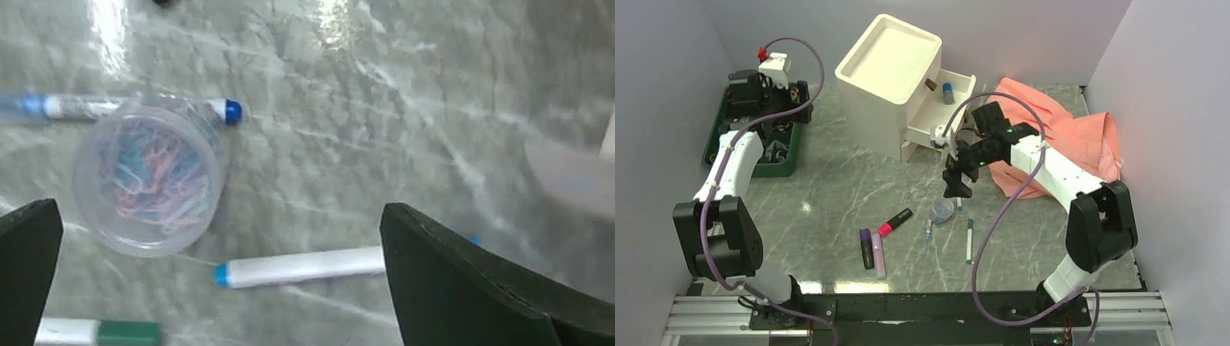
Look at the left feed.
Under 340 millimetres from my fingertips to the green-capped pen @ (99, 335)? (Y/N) Y.
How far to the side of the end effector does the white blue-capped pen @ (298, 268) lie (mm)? Right by 34 millimetres.
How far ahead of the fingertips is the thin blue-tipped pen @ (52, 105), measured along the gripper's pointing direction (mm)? 105 millimetres.
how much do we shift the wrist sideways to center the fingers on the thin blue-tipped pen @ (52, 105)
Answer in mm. Left by 83 millimetres.
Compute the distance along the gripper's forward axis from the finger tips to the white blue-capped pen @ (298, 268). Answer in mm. 45 millimetres.
